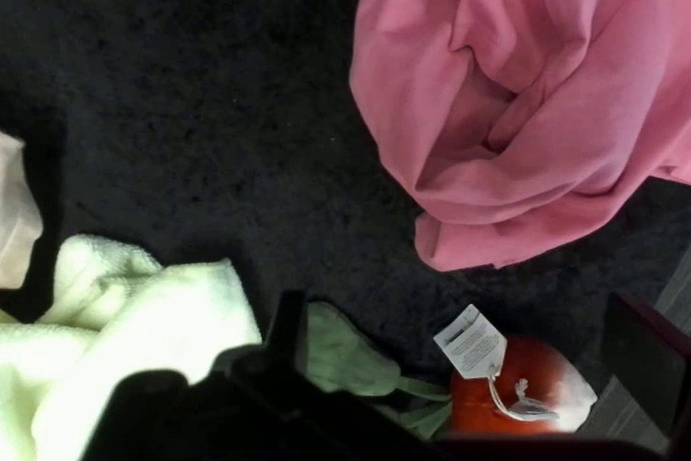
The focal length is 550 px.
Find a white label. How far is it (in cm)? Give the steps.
Position in the image: (470, 341)
Edges: (454, 365), (495, 329)
Size in the image = √((495 - 454)² + (365 - 329)²) = 55 px
True size ≈ 3.2 cm
Distance from the camera = focal length × true size / size in the image = 550 × 3.2 / 55 = 32.0 cm
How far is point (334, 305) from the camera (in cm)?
35.0
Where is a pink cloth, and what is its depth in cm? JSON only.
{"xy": [564, 77], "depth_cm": 24.5}
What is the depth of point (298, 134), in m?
0.304
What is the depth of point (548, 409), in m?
0.287
